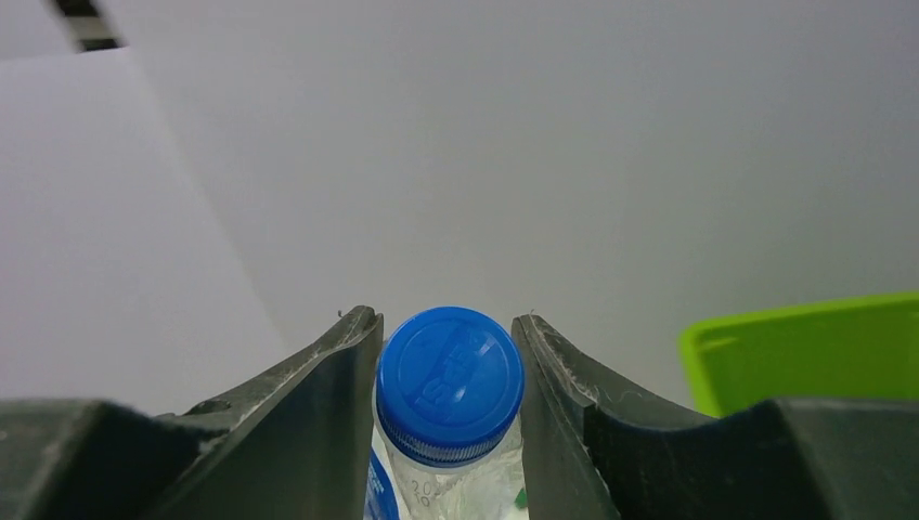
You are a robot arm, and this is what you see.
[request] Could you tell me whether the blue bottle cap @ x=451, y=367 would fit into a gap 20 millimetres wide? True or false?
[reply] false
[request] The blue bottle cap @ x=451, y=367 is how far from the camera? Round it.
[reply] 4 inches
